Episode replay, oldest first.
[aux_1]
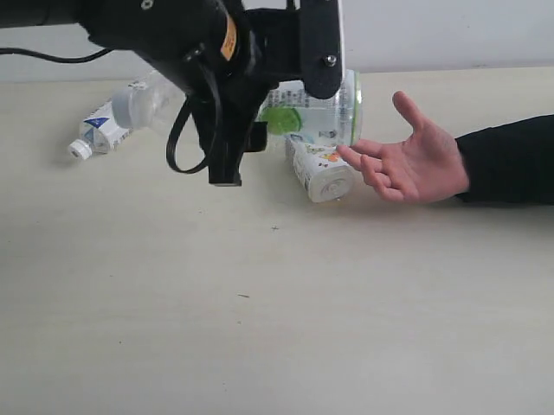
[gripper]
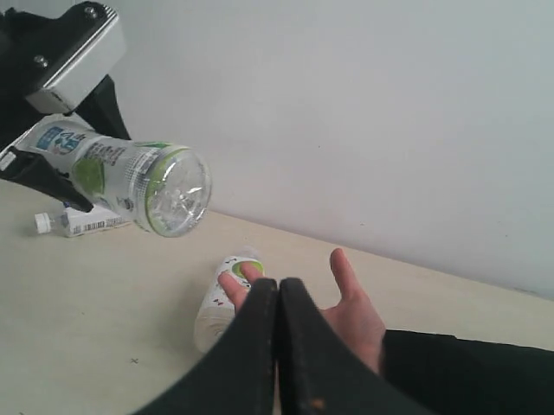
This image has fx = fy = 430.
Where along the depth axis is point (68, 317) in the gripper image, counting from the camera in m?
0.501
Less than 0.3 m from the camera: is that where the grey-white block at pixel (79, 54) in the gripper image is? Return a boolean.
true
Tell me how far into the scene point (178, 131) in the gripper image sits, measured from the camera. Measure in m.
0.792
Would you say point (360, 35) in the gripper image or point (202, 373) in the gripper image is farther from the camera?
point (360, 35) in the gripper image
